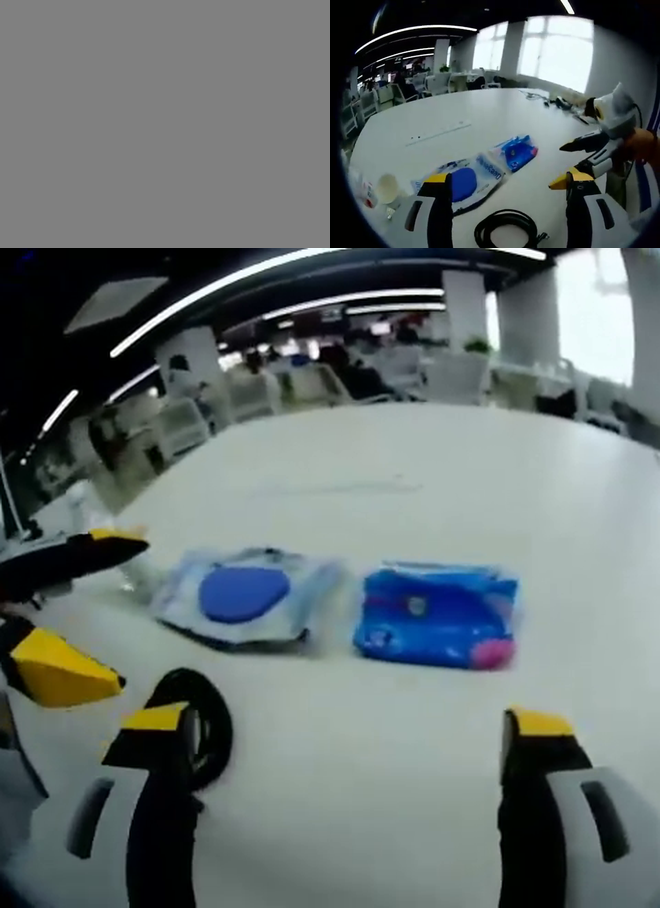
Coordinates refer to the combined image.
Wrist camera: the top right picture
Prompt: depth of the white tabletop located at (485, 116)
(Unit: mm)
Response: about 534 millimeters

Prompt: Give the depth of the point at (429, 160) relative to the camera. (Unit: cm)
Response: about 25.0 centimeters

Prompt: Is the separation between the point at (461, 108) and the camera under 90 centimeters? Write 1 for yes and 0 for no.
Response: 1

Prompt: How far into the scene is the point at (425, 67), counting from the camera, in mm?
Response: about 3620 millimeters

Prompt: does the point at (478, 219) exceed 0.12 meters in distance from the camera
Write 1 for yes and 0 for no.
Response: 1

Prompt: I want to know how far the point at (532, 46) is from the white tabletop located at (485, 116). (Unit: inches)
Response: about 96.1 inches

